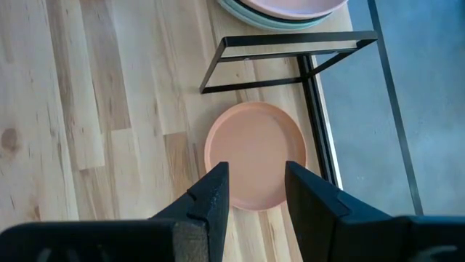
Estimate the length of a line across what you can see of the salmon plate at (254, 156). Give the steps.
Actual size ≈ 18.9 cm
Opposite edges: (255, 102), (255, 210)
Size in pixels = 210 - 102 = 108 px
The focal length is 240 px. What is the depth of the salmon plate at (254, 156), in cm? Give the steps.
Depth = focal length * actual size / size in pixels = 240 * 18.9 / 108 = 42.0 cm
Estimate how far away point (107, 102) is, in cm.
35.8
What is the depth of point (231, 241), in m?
0.392
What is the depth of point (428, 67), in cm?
182.2
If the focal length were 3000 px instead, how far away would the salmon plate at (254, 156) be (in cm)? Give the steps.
Depth = focal length * actual size / size in pixels = 3000 * 18.9 / 108 = 525.0 cm
